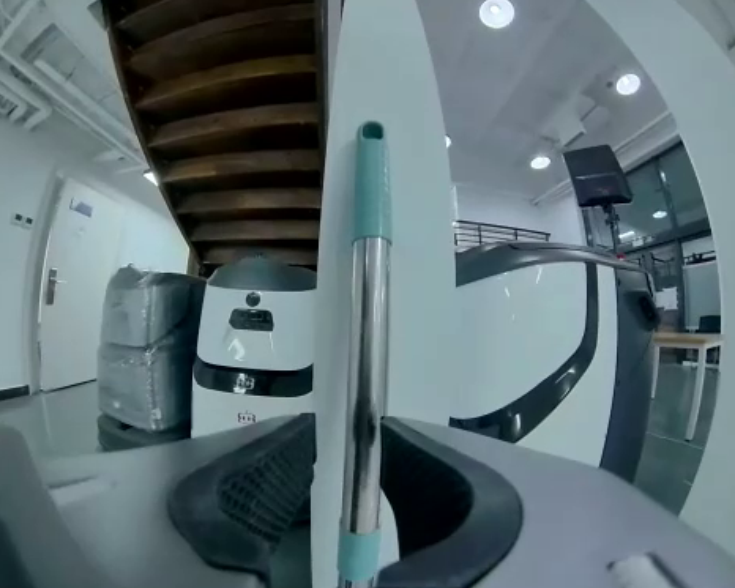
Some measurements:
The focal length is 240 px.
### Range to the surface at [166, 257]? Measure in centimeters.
277.1

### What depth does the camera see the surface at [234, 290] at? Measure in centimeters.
81.6

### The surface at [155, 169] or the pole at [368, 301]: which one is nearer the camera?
pole at [368, 301]

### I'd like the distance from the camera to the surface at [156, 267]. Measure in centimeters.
258.9

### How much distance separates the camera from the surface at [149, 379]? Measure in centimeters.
88.8

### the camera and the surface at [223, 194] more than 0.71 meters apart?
yes

